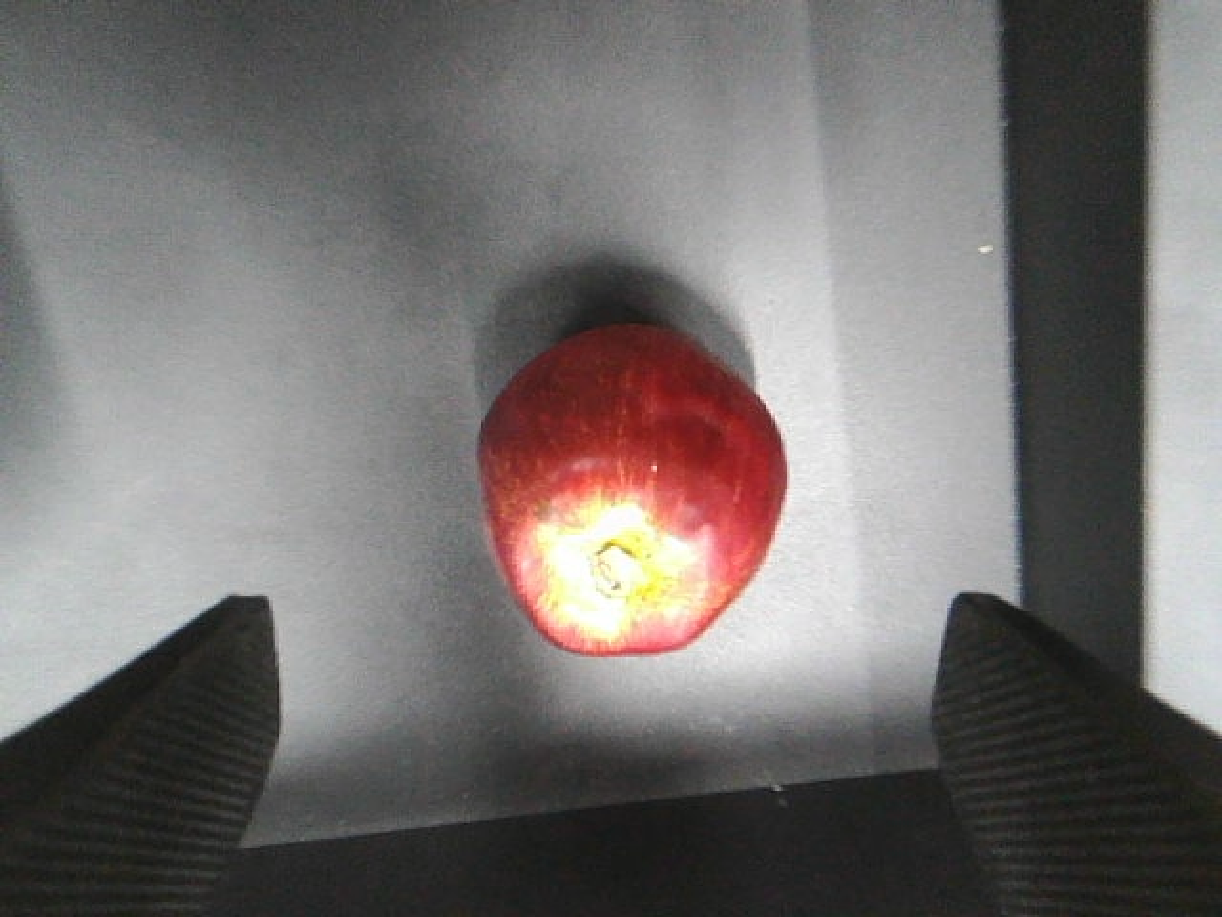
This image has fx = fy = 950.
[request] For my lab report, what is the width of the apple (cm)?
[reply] 7.1 cm
